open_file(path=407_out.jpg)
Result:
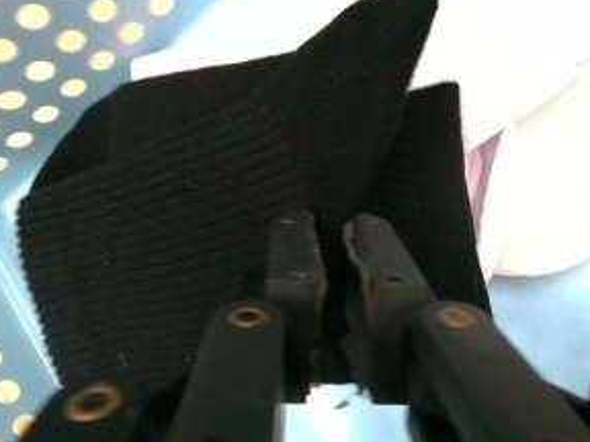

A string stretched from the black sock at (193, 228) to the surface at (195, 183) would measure 0.013 meters.
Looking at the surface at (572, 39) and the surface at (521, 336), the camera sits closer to the surface at (572, 39).
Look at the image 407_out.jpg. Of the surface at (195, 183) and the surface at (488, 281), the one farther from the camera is the surface at (488, 281).
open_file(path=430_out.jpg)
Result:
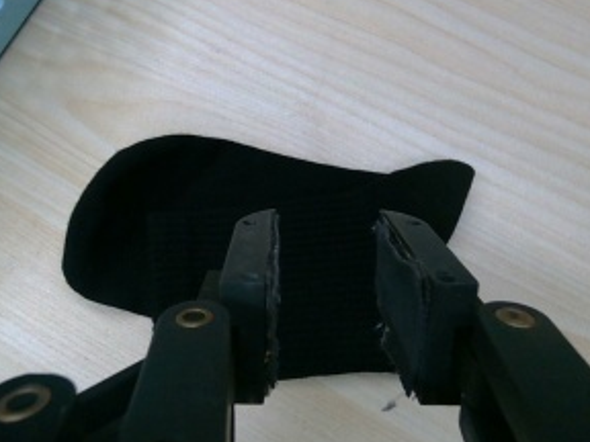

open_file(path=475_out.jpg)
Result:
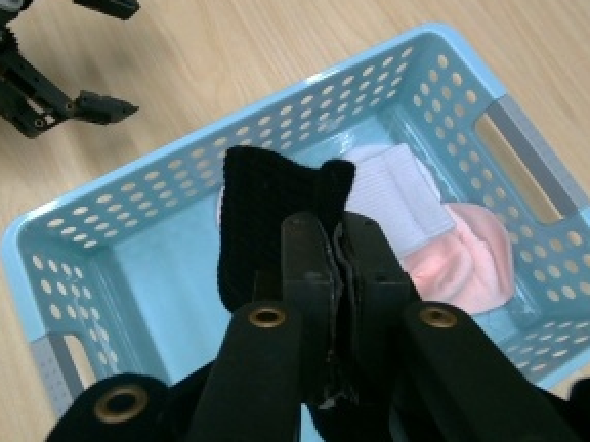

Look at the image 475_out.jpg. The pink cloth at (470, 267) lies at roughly 0.298 meters from the camera.
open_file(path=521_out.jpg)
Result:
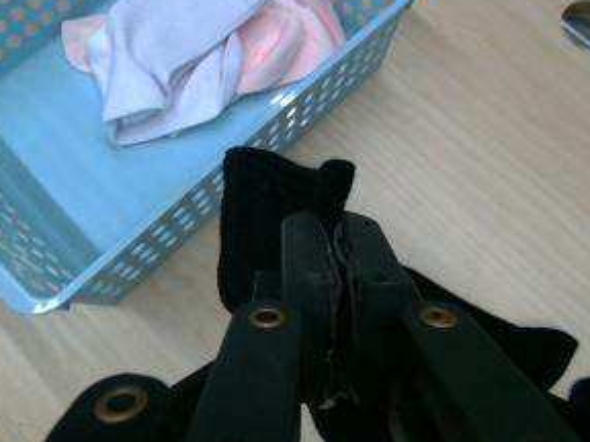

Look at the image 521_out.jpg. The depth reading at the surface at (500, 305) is 0.295 meters.
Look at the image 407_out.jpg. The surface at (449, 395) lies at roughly 0.058 meters from the camera.
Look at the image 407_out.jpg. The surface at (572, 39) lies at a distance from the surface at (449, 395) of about 0.104 meters.
